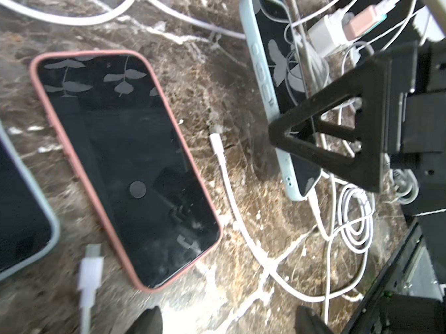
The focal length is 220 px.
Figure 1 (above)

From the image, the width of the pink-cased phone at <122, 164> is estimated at 0.075 m.
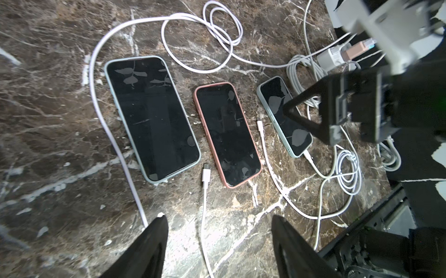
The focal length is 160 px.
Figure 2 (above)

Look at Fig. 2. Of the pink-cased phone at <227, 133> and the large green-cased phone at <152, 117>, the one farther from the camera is the pink-cased phone.
